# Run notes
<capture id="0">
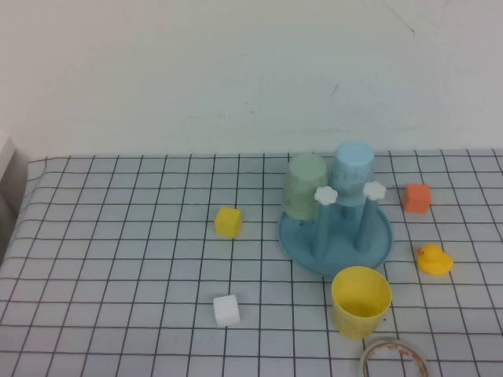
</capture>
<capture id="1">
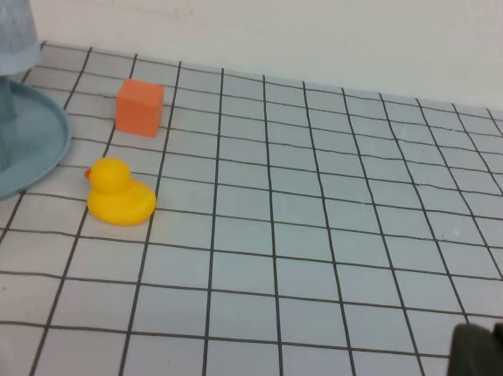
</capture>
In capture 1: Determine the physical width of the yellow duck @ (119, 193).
0.049 m
